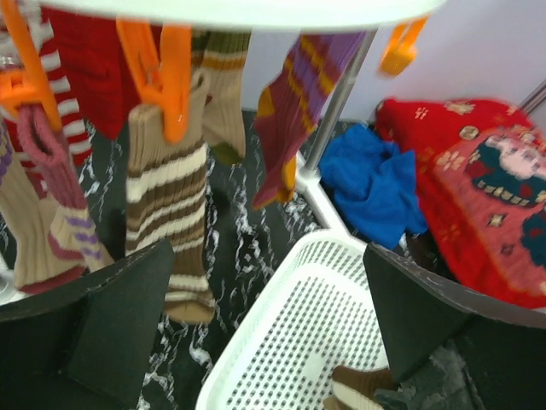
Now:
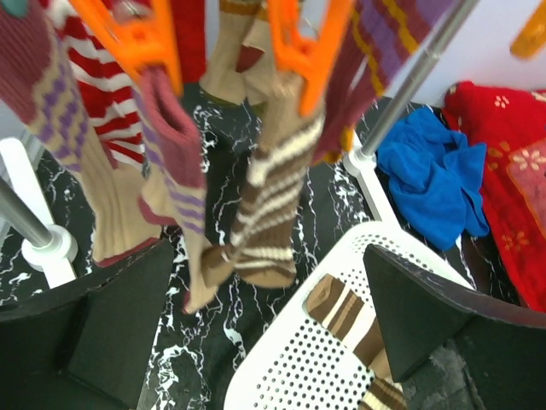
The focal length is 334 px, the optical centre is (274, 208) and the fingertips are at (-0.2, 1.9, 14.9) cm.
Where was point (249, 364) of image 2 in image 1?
[216, 375]
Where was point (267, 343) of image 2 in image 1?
[234, 357]
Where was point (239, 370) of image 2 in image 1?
[206, 382]
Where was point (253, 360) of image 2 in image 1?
[221, 373]
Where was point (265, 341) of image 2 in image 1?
[231, 353]
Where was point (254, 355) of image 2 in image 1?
[221, 367]
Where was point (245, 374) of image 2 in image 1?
[212, 387]
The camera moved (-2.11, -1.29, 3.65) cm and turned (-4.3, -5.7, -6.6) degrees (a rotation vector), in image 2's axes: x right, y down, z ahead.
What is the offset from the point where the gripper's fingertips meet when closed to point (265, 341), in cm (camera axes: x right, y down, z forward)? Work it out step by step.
Match in image 1: (231, 353)
Lens distortion: small
Corrected for the turn = (231, 353) rotated by (4.3, 5.7, 6.6) degrees = (251, 319)
Shift in y = 319 − 341 = -22 px
Pixels from centre = 319 − 208 = 111 px
Depth = (focal length × move down − pixels from centre × move ahead) / shift = (334 × (-1.29) − 111 × 3.65) / (-22) = (-430.86 − 405.15) / (-22) = -836.01 / (-22) = 38.0 cm
Right of the camera = (x − centre x) × depth / focal length = (265 − 274) × 38.0 / 334 = -1.0 cm
Down from the camera = (y − centre y) × depth / focal length = (341 − 208) × 38.0 / 334 = 15.1 cm
Offset = (right, down, depth) − fingertips = (-1.0, 15.1, 38.0) − (-0.2, 1.9, 14.9) = (-0.8, 13.2, 23.1) cm
Would closing now pinch that exact spot? no
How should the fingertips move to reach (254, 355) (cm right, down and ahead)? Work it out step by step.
Match in image 1: (221, 367)
Lens distortion: small
Corrected for the turn = (221, 367) rotated by (4.3, 5.7, 6.6) degrees = (240, 331)
Shift in y = 331 − 355 = -24 px
Pixels from centre = 331 − 208 = 123 px
Depth = (focal length × move down − pixels from centre × move ahead) / shift = (334 × (-1.29) − 123 × 3.65) / (-24) = (-430.86 − 448.95) / (-24) = -879.81 / (-24) = 36.7 cm
Right of the camera = (x − centre x) × depth / focal length = (254 − 274) × 36.7 / 334 = -2.2 cm
Down from the camera = (y − centre y) × depth / focal length = (355 − 208) × 36.7 / 334 = 16.2 cm
Offset = (right, down, depth) − fingertips = (-2.2, 16.2, 36.7) − (-0.2, 1.9, 14.9) = (-2.0, 14.3, 21.8) cm
Would closing now pinch that exact spot? no
